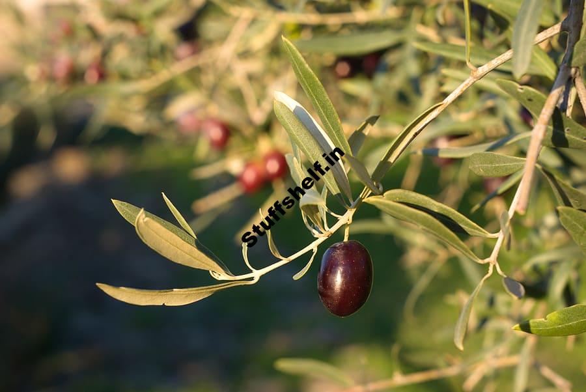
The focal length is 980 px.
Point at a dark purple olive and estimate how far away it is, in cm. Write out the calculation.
Position in the image: (345, 277)
Endpoints: (340, 316), (350, 241)
Apparent span = √((350 - 340)² + (316 - 241)²) = 76 px
Real span ≈ 2.2 cm
Depth = focal length × real span / apparent span = 980 × 2.2 / 76 = 28.4 cm
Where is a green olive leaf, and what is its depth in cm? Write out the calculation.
Position in the image: (166, 294)
Endpoints: (99, 288), (254, 282)
Apparent span = √((254 - 99)² + (288 - 282)²) = 155 px
Real span ≈ 4.4 cm
Depth = focal length × real span / apparent span = 980 × 4.4 / 155 = 27.8 cm
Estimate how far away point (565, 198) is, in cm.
29.8
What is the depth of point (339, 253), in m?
0.287
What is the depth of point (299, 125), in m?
0.292
